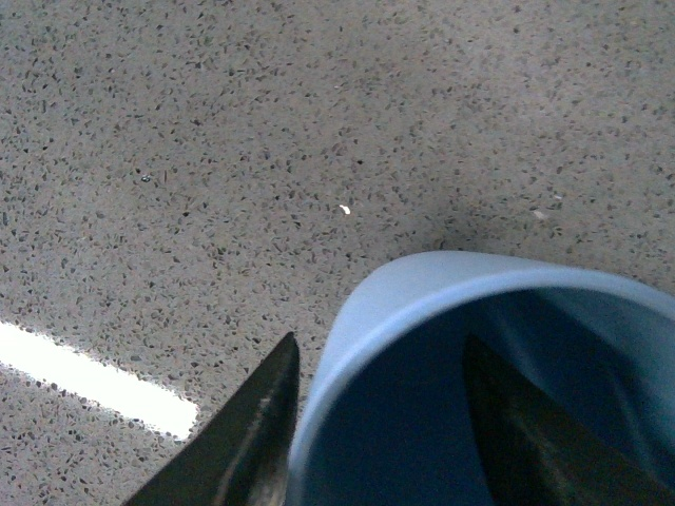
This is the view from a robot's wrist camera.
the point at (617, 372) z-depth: 3.8 in.
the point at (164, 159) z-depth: 6.8 in.
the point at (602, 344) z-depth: 3.8 in.
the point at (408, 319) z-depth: 2.7 in.
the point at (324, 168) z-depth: 6.7 in.
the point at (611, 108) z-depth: 6.5 in.
